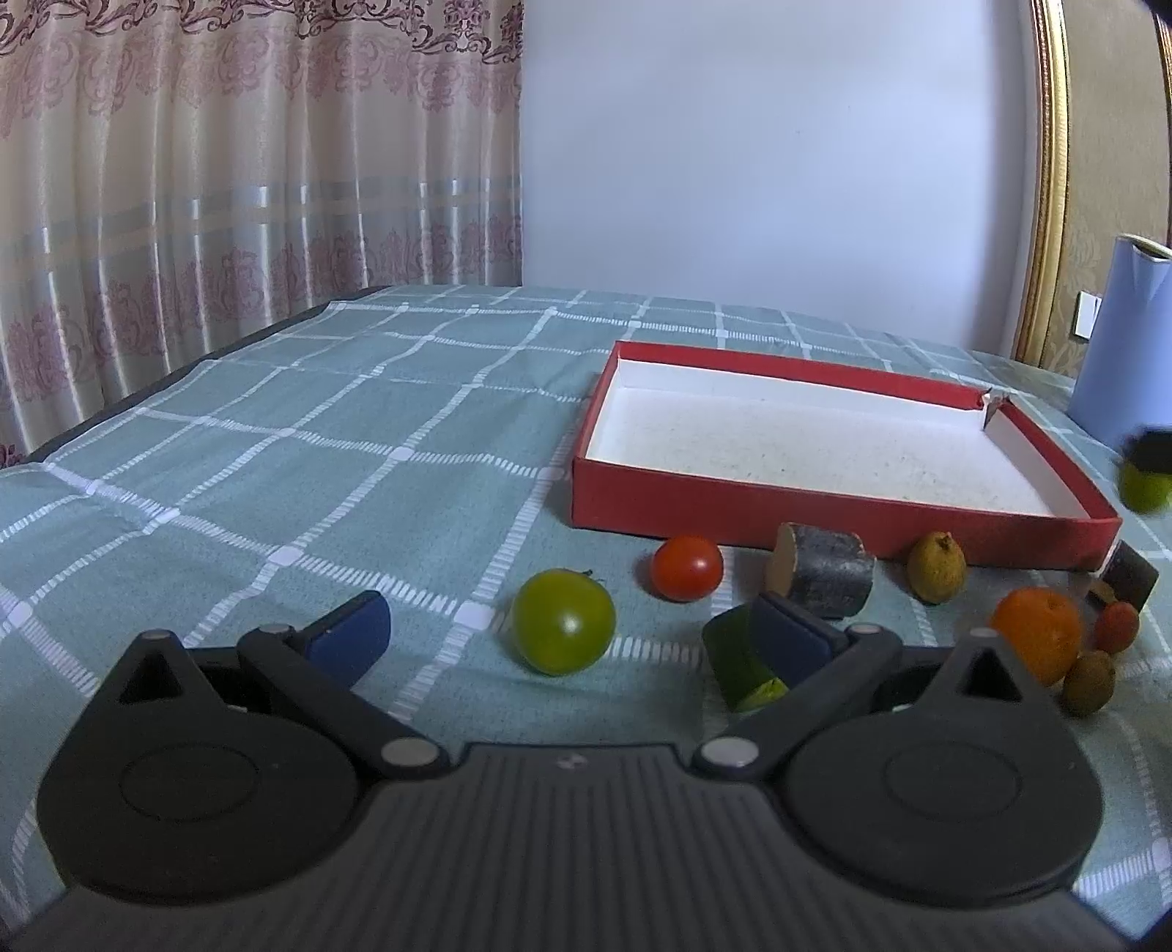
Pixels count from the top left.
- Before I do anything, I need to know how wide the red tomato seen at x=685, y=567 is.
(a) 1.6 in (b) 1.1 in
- b
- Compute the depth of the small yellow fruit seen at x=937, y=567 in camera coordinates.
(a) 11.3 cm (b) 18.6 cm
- b
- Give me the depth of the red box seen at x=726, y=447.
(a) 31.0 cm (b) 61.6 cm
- a
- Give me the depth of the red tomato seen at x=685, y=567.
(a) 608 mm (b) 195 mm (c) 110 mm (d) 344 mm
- b
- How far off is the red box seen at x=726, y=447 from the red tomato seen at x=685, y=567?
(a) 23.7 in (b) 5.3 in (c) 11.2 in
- b
